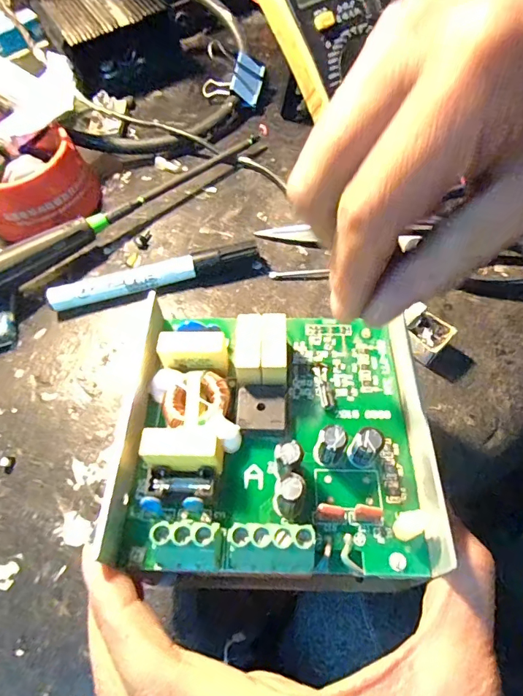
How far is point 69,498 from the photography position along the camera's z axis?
0.223m

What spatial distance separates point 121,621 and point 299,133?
14.31 inches

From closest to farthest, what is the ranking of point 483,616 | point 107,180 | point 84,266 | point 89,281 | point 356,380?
point 483,616
point 356,380
point 89,281
point 84,266
point 107,180

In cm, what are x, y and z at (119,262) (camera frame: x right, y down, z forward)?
(-10.2, -6.1, 30.6)

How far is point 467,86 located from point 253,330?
0.352ft

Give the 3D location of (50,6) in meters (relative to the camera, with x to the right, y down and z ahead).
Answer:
(-0.194, -0.314, 0.393)

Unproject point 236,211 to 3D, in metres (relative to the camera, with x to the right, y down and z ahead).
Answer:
(-0.019, -0.104, 0.326)

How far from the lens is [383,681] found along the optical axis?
0.412 feet

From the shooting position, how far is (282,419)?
0.166 meters

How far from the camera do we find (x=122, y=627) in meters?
0.123

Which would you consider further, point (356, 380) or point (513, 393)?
point (513, 393)

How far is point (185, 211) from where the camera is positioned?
32.9 cm

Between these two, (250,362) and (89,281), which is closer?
(250,362)

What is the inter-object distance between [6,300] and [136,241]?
9.4 cm

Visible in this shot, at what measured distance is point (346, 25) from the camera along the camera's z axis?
28.8 cm

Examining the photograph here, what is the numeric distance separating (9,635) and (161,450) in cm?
13.6

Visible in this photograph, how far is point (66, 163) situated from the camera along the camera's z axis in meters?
0.310

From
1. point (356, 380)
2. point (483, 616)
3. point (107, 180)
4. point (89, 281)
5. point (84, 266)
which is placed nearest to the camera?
point (483, 616)

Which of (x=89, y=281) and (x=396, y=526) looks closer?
(x=396, y=526)

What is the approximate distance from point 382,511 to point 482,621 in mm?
42

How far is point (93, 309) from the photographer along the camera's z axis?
28.3 cm

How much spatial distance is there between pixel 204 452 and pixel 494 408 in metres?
0.171

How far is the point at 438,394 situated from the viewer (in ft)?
0.787
